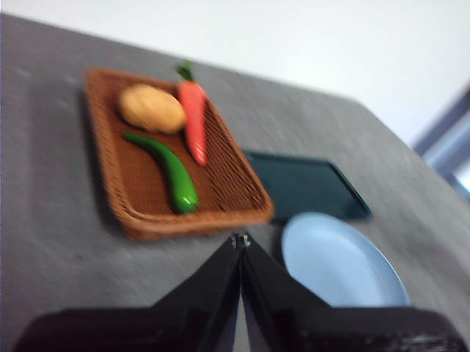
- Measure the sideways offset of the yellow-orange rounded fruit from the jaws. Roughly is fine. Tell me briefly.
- Around 0.12 m to the left.
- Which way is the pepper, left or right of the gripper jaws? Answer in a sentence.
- It's left for the pepper.
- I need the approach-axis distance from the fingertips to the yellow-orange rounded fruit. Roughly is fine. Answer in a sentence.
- It's 0.36 m.
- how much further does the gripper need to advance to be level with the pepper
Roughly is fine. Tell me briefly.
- Something like 0.27 m.
